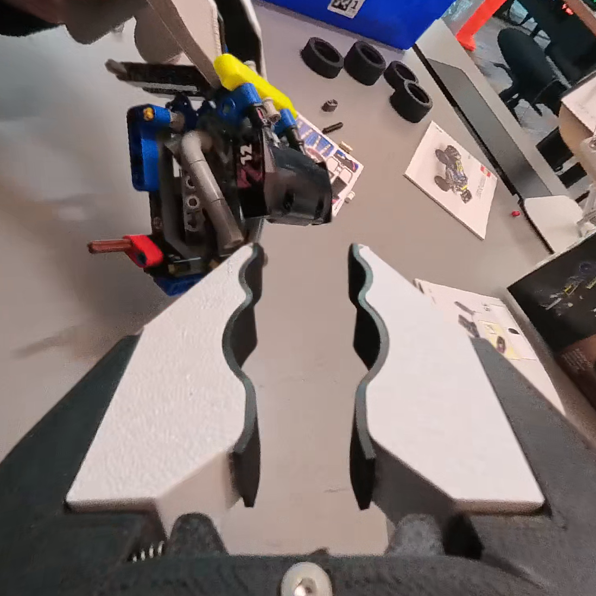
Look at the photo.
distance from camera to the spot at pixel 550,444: 71 mm
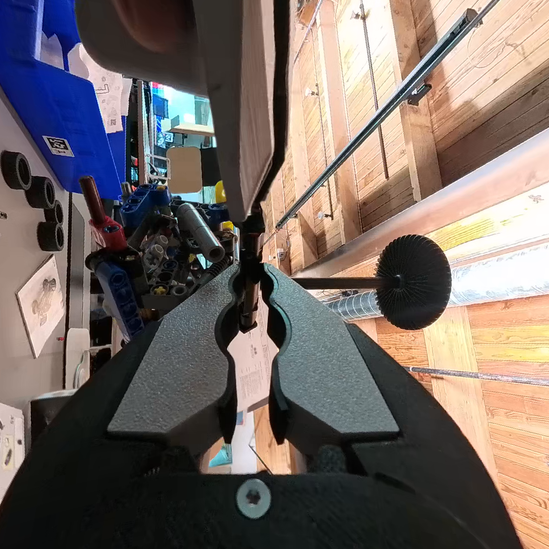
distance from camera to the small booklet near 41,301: 406 mm
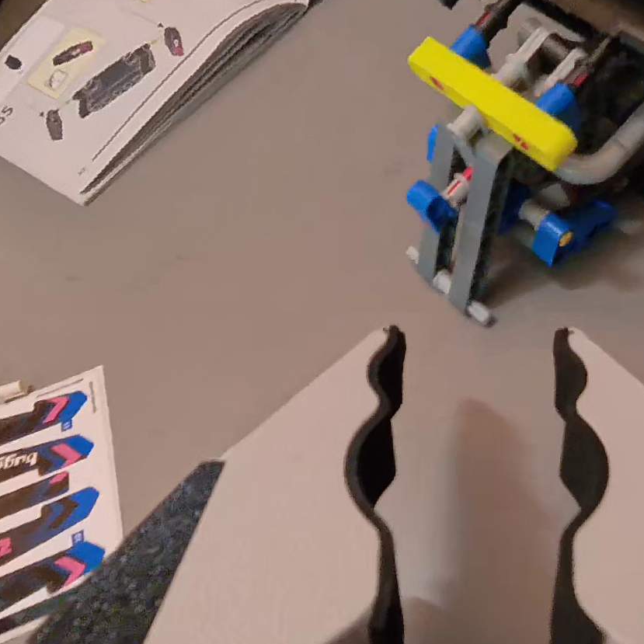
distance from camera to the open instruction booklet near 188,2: 321 mm
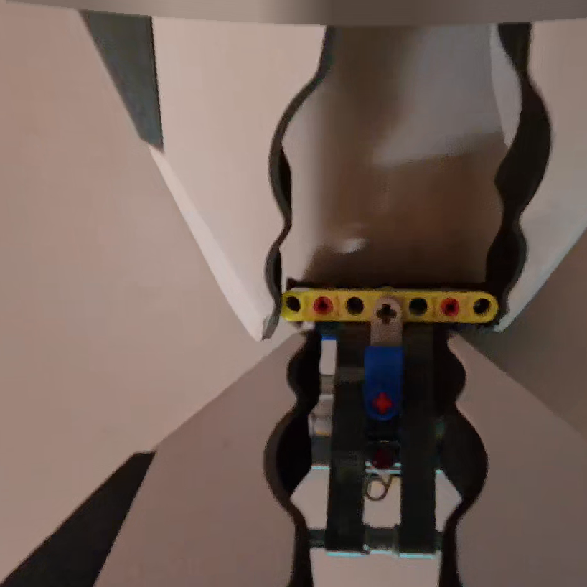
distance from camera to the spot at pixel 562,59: 97 mm
